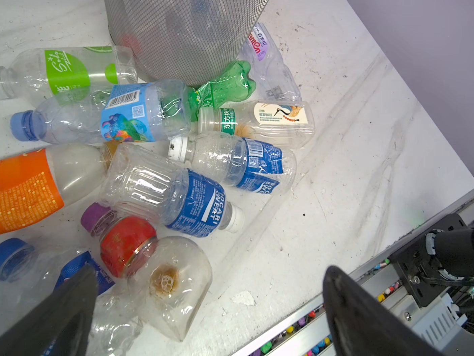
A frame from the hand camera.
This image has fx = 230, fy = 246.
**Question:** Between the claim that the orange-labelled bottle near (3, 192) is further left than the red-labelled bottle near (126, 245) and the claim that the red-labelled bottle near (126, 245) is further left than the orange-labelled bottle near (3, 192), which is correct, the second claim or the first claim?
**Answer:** the first claim

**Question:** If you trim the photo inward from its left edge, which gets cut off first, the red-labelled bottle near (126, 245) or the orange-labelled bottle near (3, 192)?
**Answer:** the orange-labelled bottle

